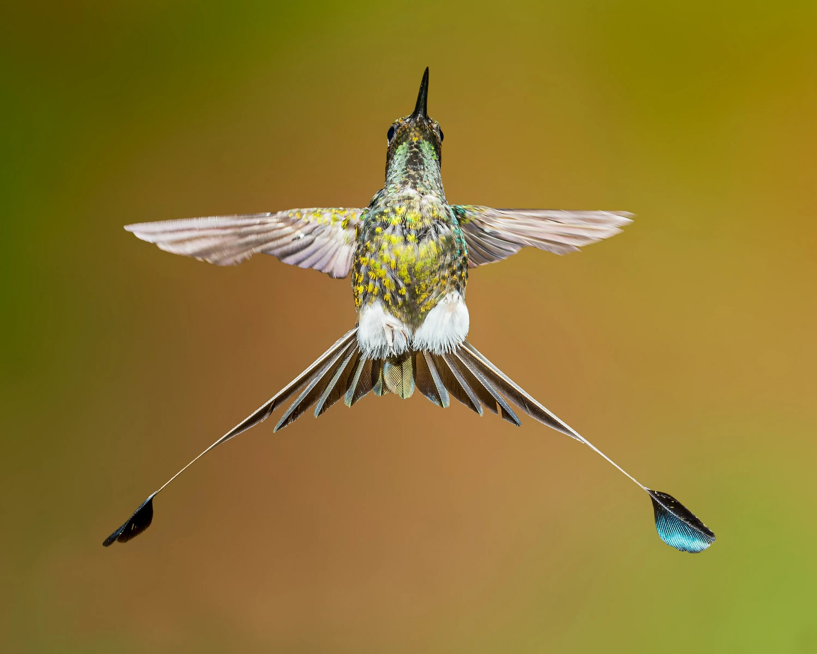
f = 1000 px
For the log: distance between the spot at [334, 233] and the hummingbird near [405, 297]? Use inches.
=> The distance separating the spot at [334, 233] and the hummingbird near [405, 297] is roughly 1.0 in.
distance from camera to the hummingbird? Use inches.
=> The camera is separated from the hummingbird by 8.0 in.
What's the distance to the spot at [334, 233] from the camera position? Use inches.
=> Along the camera's viewing axis, the spot at [334, 233] is 8.5 in out.
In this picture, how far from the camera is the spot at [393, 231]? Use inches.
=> The distance between the lens and the spot at [393, 231] is 7.9 in.
